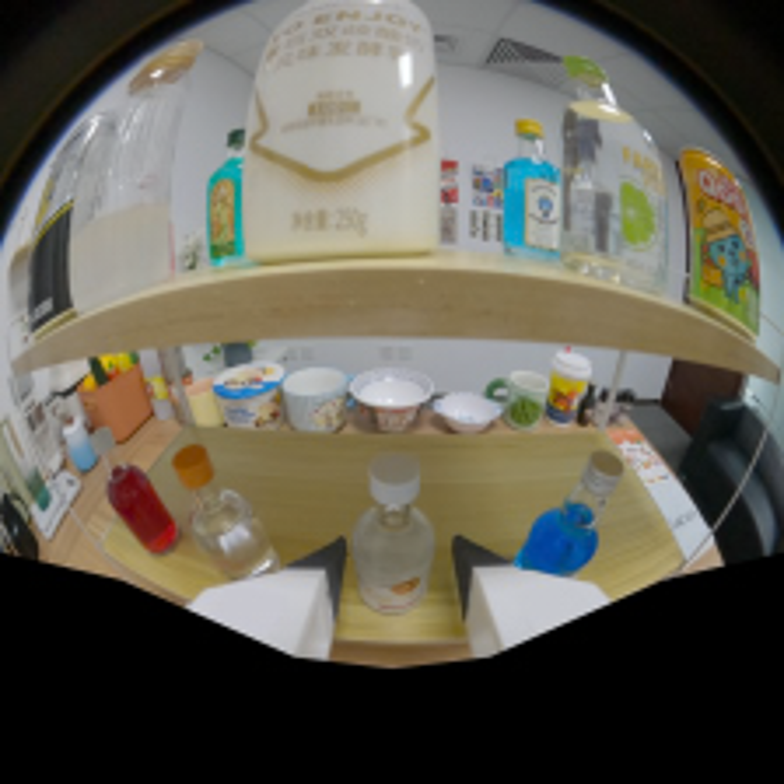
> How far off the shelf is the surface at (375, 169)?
18.8 centimeters
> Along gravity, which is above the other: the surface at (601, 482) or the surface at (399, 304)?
the surface at (399, 304)
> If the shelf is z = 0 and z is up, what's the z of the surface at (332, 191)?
18.3 centimeters
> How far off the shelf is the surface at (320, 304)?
16.3 centimeters
